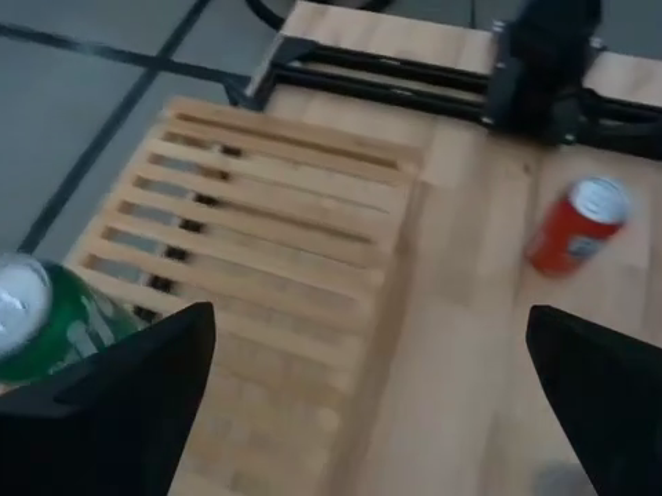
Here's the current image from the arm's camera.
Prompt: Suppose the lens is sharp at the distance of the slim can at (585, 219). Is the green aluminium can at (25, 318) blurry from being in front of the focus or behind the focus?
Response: in front of the focus

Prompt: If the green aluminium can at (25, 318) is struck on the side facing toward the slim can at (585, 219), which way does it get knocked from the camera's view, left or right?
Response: left

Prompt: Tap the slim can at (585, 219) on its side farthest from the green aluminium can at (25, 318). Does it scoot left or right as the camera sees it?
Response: left

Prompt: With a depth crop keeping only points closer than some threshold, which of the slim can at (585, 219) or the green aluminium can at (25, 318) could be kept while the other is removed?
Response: the green aluminium can

